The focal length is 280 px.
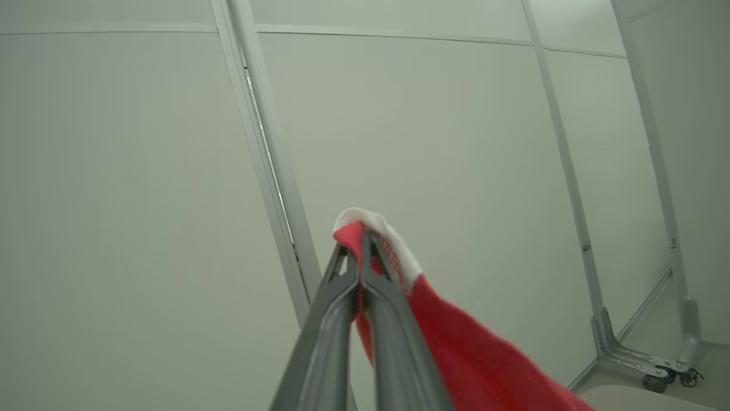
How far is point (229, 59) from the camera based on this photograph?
45.5 centimetres

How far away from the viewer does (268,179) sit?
47.9 cm

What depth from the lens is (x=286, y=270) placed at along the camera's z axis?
487 mm

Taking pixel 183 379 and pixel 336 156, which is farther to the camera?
pixel 336 156

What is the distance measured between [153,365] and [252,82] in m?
0.47

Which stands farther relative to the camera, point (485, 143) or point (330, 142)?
point (485, 143)

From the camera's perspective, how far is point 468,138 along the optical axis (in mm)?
684

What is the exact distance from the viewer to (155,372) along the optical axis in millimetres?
388

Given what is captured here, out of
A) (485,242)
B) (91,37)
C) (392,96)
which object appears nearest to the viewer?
(91,37)

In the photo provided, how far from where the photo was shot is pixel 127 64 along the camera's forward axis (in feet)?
1.28

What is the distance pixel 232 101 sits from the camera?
0.46 metres

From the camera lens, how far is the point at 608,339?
87.0 cm

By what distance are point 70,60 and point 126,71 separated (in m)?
0.07

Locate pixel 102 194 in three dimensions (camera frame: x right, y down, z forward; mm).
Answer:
(-363, -35, 373)

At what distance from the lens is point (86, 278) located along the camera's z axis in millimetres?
362

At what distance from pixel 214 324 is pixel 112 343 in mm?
131

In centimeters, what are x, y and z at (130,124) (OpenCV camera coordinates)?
(-33.6, -13.6, 38.7)

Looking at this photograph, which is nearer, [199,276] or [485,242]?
[199,276]

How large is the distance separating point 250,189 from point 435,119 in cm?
43.8

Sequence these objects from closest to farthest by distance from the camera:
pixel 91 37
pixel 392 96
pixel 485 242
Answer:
pixel 91 37
pixel 392 96
pixel 485 242

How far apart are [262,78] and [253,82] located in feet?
0.05

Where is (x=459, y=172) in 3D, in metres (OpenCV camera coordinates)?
(0.225, -0.112, 0.665)

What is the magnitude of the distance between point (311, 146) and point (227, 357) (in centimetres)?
37.6
